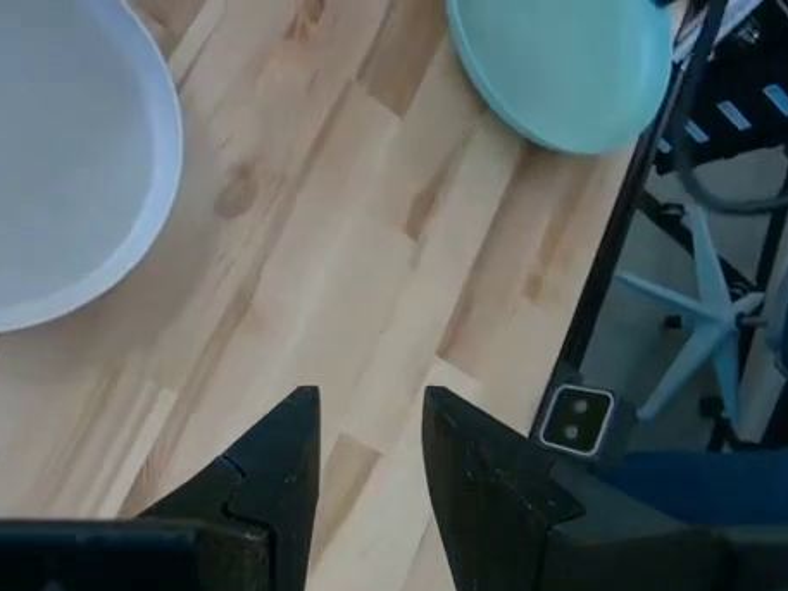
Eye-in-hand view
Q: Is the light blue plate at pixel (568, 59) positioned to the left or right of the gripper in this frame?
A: Right.
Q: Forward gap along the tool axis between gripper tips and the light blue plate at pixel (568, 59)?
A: 351 mm.
